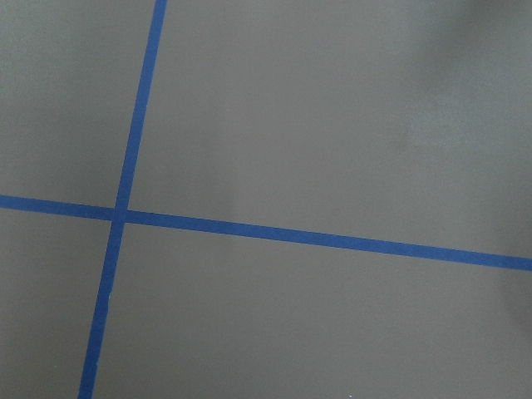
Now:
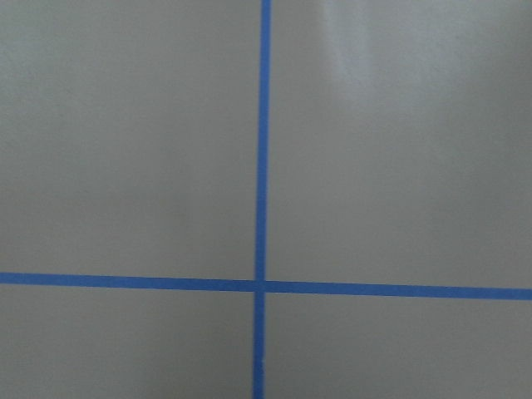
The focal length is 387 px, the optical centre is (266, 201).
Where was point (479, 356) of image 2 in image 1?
[359, 314]
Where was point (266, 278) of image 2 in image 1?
[128, 207]
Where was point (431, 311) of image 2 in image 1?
[312, 260]
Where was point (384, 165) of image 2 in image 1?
[281, 98]
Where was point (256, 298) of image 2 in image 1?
[113, 227]
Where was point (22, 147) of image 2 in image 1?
out of view
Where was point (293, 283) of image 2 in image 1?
[160, 215]
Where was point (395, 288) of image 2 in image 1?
[274, 231]
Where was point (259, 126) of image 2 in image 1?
[148, 44]
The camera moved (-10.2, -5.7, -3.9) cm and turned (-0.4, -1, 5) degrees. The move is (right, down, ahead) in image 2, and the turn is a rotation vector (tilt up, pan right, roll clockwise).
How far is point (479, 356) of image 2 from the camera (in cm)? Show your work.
Same point in image 1: (359, 314)
Lens distortion: small
With the camera's turn undone = (359, 314) rotated by (0.4, 1, -5) degrees = (375, 303)
Shift in x = 375 - 479 = -104 px
Pixels from centre = 375 - 266 = 109 px
Depth = (focal length · move right - pixels from centre · move ahead) / shift = (387 · (-10.2) - 109 · (-3.9)) / (-104) = (-3947.4 - (-425.1)) / (-104) = -3522.3 / (-104) = 33.9 cm
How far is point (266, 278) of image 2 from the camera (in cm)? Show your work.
Same point in image 1: (128, 207)
Lens distortion: small
With the camera's turn undone = (128, 207) rotated by (0.4, 1, -5) degrees = (137, 216)
Shift in x = 137 - 266 = -129 px
Pixels from centre = 137 - 266 = -129 px
Depth = (focal length · move right - pixels from centre · move ahead) / shift = (387 · (-10.2) - (-129) · (-3.9)) / (-129) = (-3947.4 - 503.1) / (-129) = -4450.5 / (-129) = 34.5 cm
